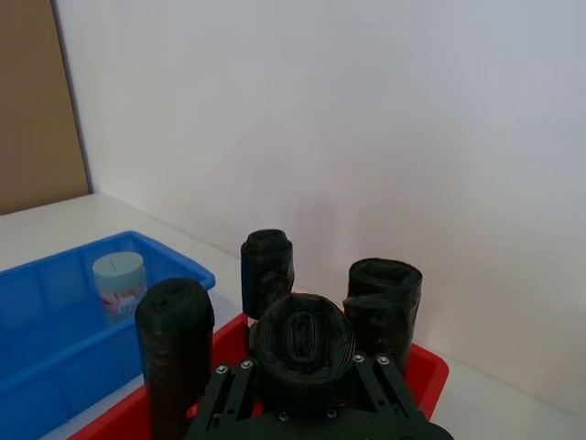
Input: Compute the depth of the jar at [119, 284] in camera coordinates. Answer in cm.
Output: Approx. 37 centimeters.
Input: What's the distance to the point at [22, 147] from the camera position (cm)?
Output: Approx. 67 centimeters.
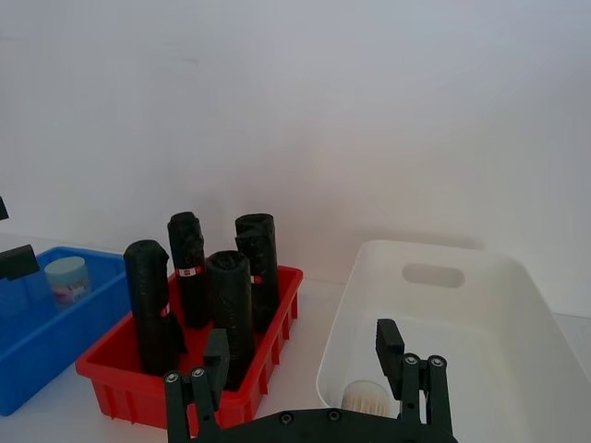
Input: Compute the depth of the jar at [67, 278] in camera coordinates. Answer in cm.
Output: Approx. 49 centimeters.
Input: What's the distance to the white box at [517, 305] from the camera position (cm)?
Output: Approx. 42 centimeters.
